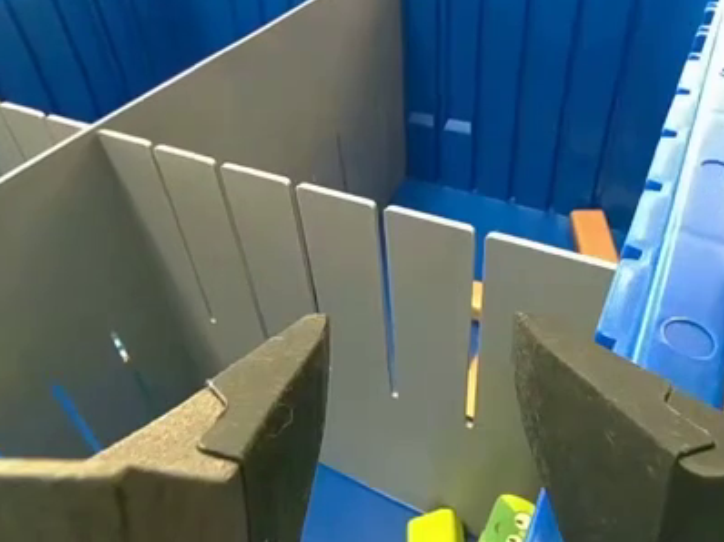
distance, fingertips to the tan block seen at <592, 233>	9.6 inches
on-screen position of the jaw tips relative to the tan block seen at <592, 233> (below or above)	below
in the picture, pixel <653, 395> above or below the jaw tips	below
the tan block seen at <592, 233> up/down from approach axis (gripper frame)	down by 2.1 inches
